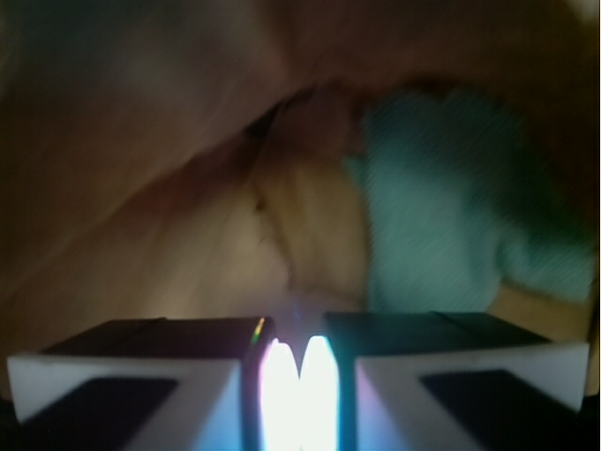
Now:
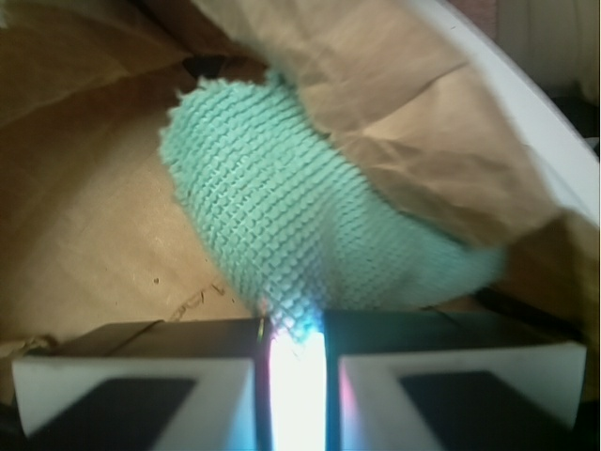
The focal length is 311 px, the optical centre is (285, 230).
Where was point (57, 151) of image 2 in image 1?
[108, 274]
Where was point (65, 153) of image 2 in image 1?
[118, 273]
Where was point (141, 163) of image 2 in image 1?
[217, 255]
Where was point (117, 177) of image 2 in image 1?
[193, 281]
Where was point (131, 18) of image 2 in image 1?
moved
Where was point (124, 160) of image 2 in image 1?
[194, 257]
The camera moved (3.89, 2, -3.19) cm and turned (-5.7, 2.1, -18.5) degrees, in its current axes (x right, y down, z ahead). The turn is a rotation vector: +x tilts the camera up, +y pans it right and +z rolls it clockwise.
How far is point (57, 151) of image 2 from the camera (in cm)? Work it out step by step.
Match in image 1: (108, 274)
Lens distortion: too large to triangulate
Depth ≈ 13.4 cm
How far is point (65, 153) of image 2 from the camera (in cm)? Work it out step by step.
Match in image 1: (118, 273)
Lens distortion: too large to triangulate
Depth ≈ 13.6 cm
